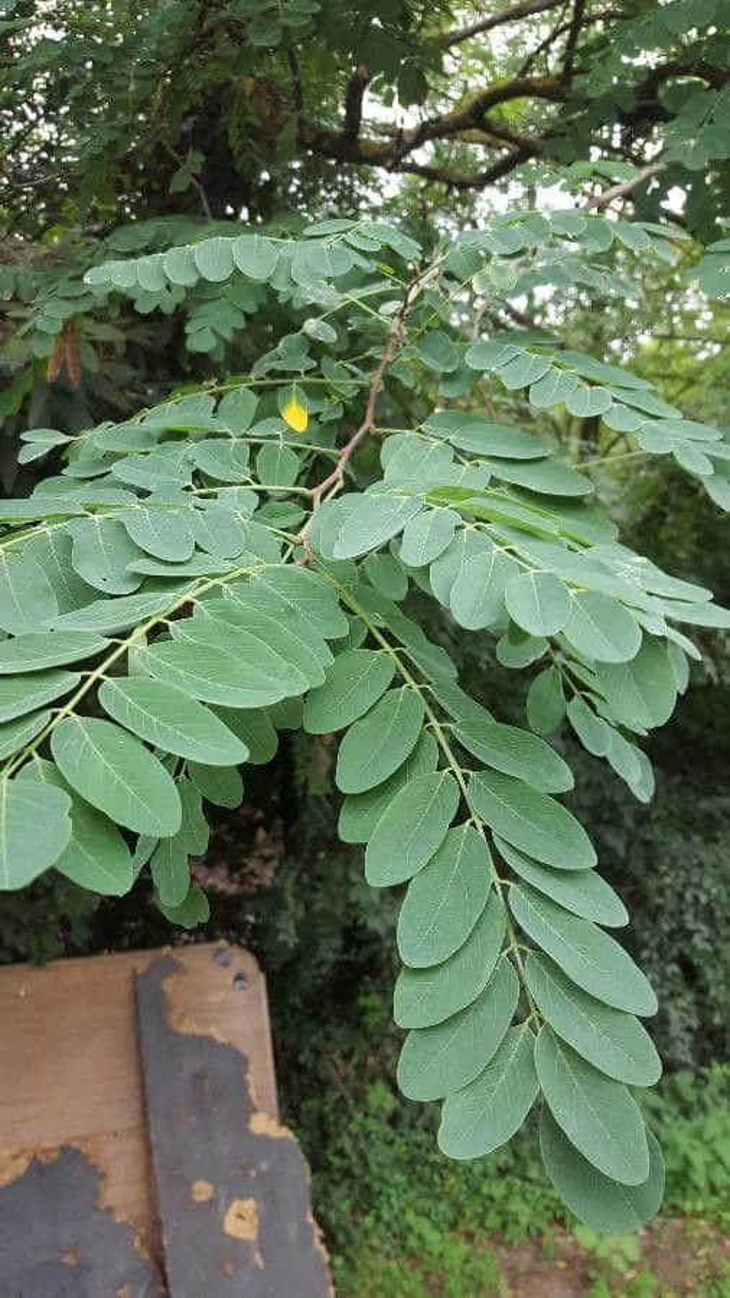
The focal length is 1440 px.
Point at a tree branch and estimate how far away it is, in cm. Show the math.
Position in the image: (371, 403)
Edge pixels: (305, 544), (420, 276)
Size in the image = √((420 − 305)² + (544 − 276)²) = 292 px
Real size ≈ 11.0 cm
Depth = focal length × real size ÷ size in the image = 1440 × 11.0 ÷ 292 = 54.2 cm
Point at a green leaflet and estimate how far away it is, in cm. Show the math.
Position in the image: (593, 1111)
Edge pixels: (538, 1033), (644, 1180)
Size in the image = √((644 − 538)² + (1180 − 1033)²) = 181 px
Real size ≈ 4.7 cm
Depth = focal length × real size ÷ size in the image = 1440 × 4.7 ÷ 181 = 37.4 cm
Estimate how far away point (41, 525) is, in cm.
46.6
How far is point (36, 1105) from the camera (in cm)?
74.5
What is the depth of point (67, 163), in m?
0.79
